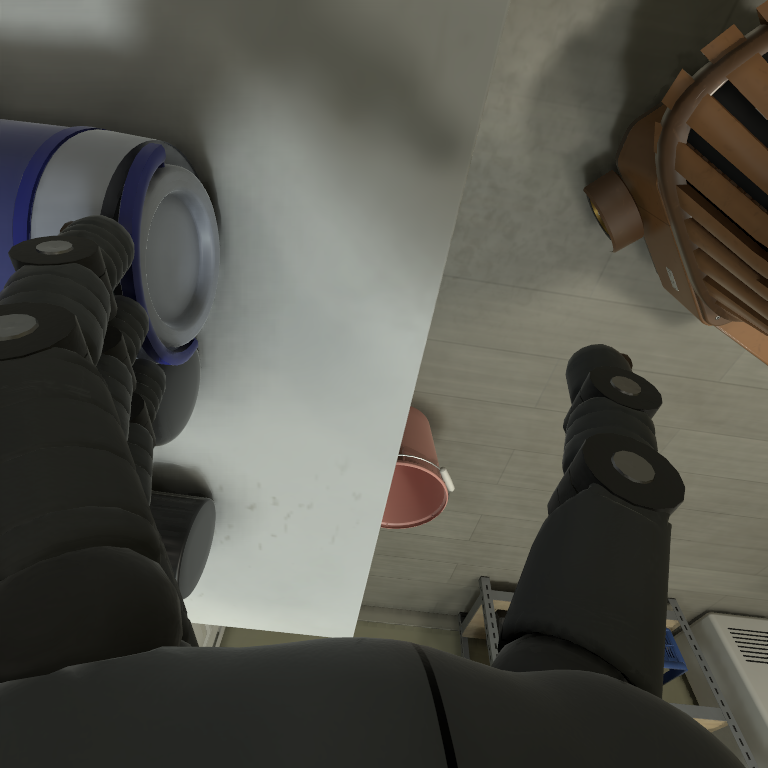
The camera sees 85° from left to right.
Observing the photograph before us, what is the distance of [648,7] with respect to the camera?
27.29 inches

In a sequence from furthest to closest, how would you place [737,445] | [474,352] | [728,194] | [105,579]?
[737,445], [474,352], [728,194], [105,579]

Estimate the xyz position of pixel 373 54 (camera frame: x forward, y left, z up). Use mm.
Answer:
(154, 4, 121)

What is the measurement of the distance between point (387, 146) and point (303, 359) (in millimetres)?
118

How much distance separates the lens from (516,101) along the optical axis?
2.558 ft

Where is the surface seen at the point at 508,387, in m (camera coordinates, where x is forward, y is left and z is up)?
(1.195, -0.354, -0.010)

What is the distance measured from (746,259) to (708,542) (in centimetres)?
151.6

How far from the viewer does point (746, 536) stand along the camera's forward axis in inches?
62.47

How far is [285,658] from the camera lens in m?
0.036

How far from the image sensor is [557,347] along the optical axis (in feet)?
3.628

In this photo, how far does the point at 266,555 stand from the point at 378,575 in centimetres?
166.5

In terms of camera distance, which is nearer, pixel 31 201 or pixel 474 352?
pixel 31 201

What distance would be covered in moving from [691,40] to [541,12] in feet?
0.864

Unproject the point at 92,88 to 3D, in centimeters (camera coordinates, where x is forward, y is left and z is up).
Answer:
(16.4, 11.4, 11.6)

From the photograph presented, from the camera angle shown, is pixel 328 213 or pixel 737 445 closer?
pixel 328 213

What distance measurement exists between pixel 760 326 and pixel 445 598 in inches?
69.64

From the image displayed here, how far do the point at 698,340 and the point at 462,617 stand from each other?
1673 mm

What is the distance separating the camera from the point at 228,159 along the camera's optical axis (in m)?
0.178

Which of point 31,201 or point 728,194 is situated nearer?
point 31,201

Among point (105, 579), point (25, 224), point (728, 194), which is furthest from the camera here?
point (728, 194)

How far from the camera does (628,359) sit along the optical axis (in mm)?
136

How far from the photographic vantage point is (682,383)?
116.1 cm

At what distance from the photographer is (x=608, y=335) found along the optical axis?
107.7 cm
